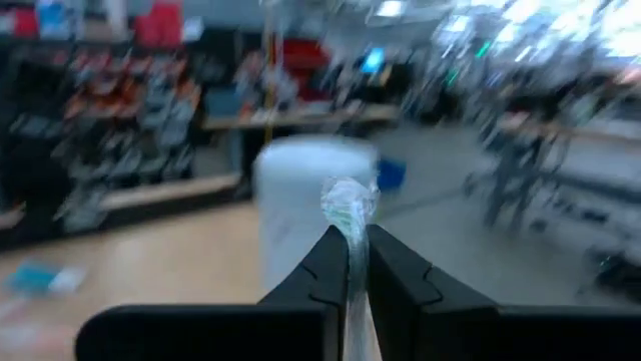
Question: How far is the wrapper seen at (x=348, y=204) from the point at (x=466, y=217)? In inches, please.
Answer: Approx. 111 in

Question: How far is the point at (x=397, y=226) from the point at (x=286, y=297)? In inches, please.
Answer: Approx. 98 in

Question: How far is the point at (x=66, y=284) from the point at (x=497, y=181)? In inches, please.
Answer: Approx. 109 in

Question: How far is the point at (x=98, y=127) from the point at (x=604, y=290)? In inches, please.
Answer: Approx. 95 in

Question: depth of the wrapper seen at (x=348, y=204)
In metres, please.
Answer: Approx. 0.11 m

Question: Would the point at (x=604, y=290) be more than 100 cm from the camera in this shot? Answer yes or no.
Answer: Yes

